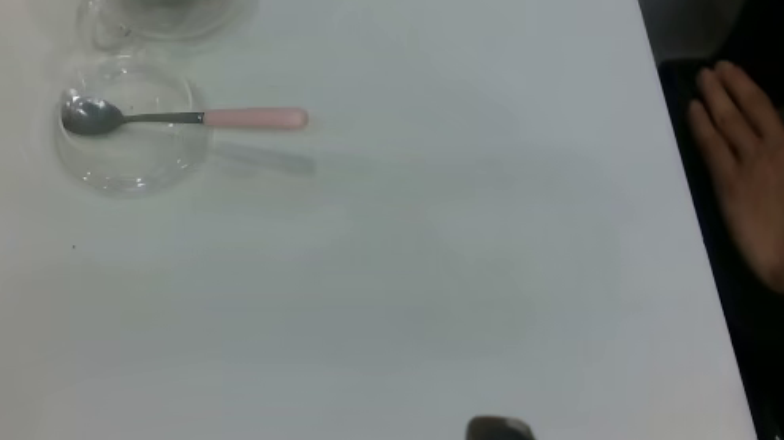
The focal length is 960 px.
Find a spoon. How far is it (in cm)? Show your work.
Location: (86, 114)
Edge pixels: (60, 114), (301, 128)
Size in pixels = sqrt((301 - 60)^2 + (128 - 114)^2) = 241 px
Physical size: about 13.5 cm
Depth = focal length * physical size / size in pixels = 960 * 13.5 / 241 = 53.8 cm
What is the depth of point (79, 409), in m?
0.47
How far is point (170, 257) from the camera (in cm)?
50.6
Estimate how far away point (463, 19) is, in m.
0.59
